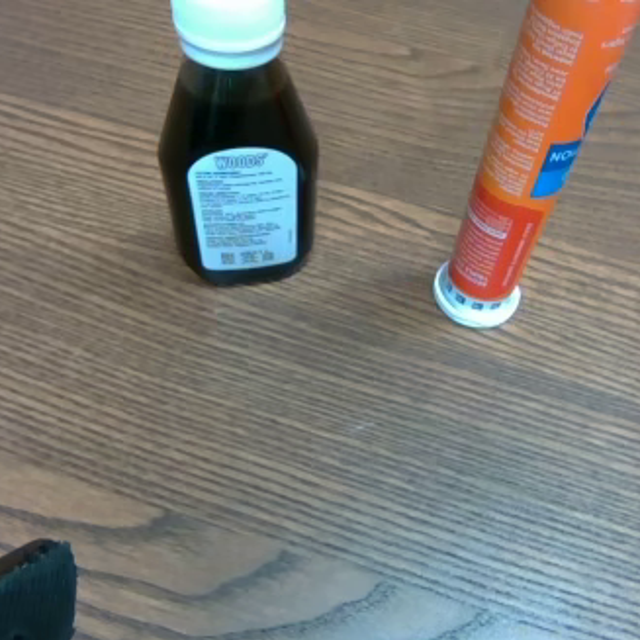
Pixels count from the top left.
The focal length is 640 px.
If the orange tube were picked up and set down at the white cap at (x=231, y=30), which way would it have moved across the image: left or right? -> left
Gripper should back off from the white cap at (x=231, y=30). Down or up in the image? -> down
